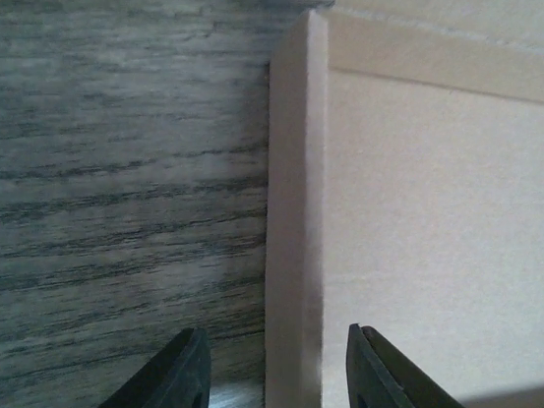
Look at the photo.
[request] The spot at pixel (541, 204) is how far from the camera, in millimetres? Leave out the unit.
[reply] 161
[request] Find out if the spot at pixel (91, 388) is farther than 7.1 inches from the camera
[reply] No.
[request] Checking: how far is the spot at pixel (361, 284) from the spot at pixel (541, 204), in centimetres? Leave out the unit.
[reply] 9.3
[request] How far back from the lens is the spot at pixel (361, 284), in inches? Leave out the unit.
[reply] 5.1
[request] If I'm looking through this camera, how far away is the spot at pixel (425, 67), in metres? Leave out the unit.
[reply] 0.129
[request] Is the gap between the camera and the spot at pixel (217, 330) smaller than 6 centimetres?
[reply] No.
